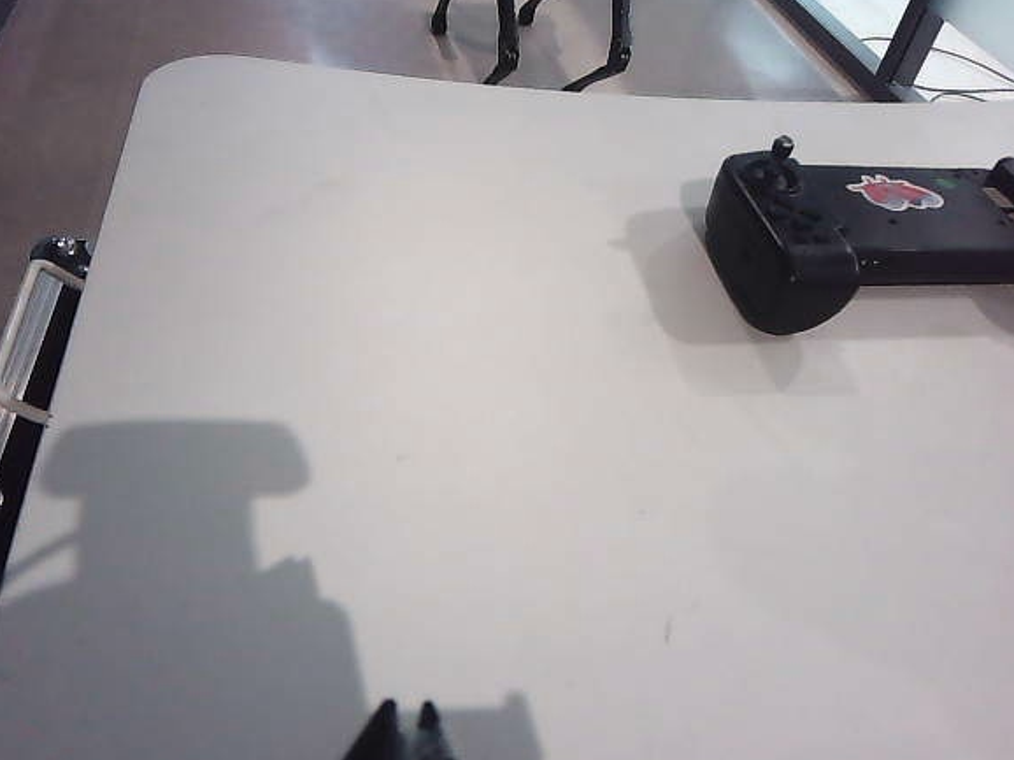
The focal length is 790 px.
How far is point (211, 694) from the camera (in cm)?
23.7
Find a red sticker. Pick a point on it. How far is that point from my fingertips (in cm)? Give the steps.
Where the fingertips would meet: pixel (404, 731), depth ≈ 9.5 cm
Red sticker: pixel (897, 195), depth ≈ 41.9 cm
Forward = object depth - fingertip depth = 41.9 - 9.5 = 32.4 cm
Right of the fingertips ≈ 22.7 cm
Down from the fingertips ≈ -15.1 cm
Total distance = sqrt(forward^2 + right^2 + down^2) = sqrt(32.4^2 + 22.7^2 + (-15.1)^2) = 42.3 cm
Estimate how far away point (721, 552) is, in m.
0.29
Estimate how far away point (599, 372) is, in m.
0.35
